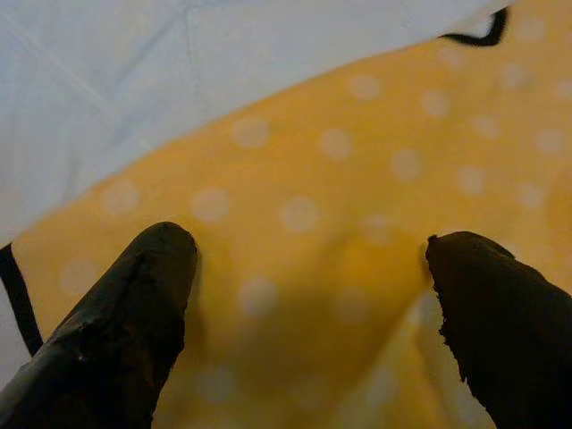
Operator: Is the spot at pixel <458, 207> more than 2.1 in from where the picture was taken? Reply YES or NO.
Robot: YES
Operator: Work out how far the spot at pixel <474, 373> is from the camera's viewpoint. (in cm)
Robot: 7.8 cm.
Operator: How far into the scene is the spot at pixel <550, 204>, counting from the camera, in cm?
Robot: 11.9 cm or so.
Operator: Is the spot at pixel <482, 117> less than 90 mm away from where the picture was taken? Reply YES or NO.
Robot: NO
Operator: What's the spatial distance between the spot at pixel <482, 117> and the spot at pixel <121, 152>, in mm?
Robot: Estimated: 121 mm.
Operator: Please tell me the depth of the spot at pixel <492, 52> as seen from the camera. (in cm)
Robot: Approximately 13.5 cm.
